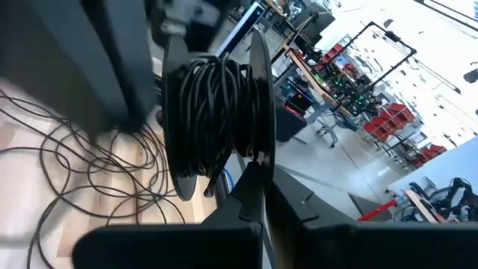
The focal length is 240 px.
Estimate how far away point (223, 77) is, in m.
0.106
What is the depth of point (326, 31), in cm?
376.2
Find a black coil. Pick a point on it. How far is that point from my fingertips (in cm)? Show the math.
Where the fingertips would meet: pixel (261, 173), depth ≈ 10.9 cm
Black coil: pixel (219, 104), depth ≈ 10.6 cm
Ahead = object depth − fingertip depth = 10.6 − 10.9 = -0.3 cm
Right of the fingertips ≈ -1.9 cm
Down from the fingertips ≈ -3.1 cm
Distance = √(ahead² + right² + down²) = √((-0.3)² + (-1.9)² + (-3.1)²) = 3.6 cm
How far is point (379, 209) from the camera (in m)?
2.580
